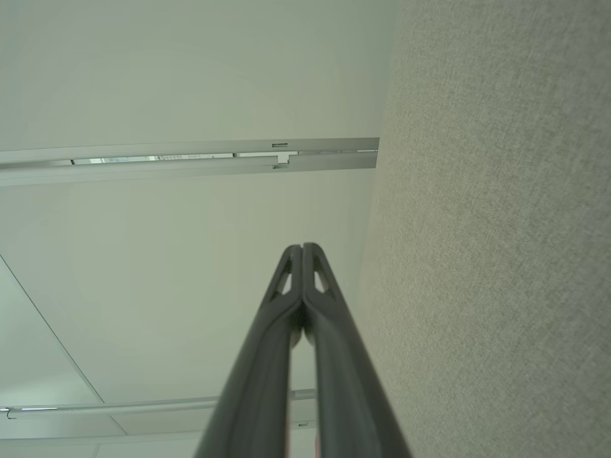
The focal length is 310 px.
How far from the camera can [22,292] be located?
0.84m

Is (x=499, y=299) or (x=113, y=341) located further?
(x=113, y=341)

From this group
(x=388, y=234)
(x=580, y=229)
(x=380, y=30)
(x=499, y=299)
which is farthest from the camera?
(x=380, y=30)

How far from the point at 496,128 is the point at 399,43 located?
0.19 m

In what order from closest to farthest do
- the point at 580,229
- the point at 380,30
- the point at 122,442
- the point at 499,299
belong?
the point at 580,229, the point at 499,299, the point at 380,30, the point at 122,442

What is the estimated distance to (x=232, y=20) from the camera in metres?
0.57

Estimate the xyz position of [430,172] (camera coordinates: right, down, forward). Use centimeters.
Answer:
(10.3, -4.6, 26.3)

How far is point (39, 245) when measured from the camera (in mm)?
770

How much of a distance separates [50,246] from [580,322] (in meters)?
1.01

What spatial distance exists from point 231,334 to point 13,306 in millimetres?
650

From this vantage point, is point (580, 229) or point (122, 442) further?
point (122, 442)

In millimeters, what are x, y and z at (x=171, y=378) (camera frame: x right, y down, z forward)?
(-497, 558, 1133)

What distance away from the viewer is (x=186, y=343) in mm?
1038

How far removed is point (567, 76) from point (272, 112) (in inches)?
23.49

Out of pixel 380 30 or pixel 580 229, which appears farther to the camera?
pixel 380 30

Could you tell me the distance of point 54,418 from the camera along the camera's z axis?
1177 mm

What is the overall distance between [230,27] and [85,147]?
40.8cm

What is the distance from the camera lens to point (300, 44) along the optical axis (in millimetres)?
606

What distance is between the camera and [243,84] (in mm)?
634

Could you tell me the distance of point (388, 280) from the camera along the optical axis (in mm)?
363

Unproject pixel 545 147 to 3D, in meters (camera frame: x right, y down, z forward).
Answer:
(0.115, -0.039, 0.152)

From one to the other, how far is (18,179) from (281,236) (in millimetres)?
626

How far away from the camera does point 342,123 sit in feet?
2.31
